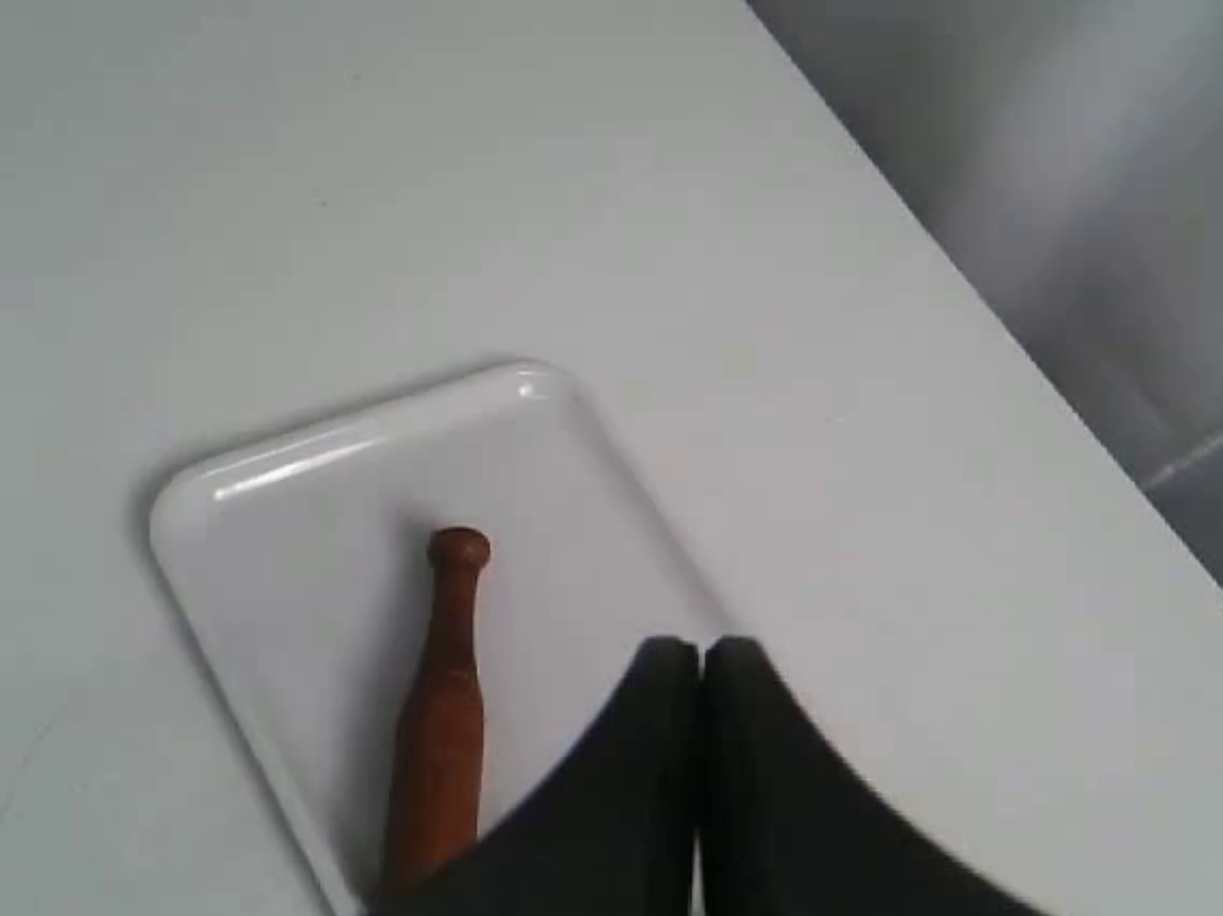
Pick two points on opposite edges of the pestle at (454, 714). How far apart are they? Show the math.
True size ≈ 2.9 cm
Edge pixels: (402, 709), (484, 718)
Apparent size = √((484 − 402)² + (718 − 709)²) = 82 px
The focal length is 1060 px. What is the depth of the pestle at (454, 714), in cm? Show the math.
Distance from the camera = focal length × true size ÷ apparent size = 1060 × 2.9 ÷ 82 = 37.5 cm
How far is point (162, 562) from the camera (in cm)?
39.7
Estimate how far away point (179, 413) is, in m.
0.43
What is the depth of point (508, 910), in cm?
6.3
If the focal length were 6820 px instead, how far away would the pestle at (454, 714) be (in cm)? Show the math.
Distance from the camera = focal length × true size ÷ apparent size = 6820 × 2.9 ÷ 82 = 241.2 cm
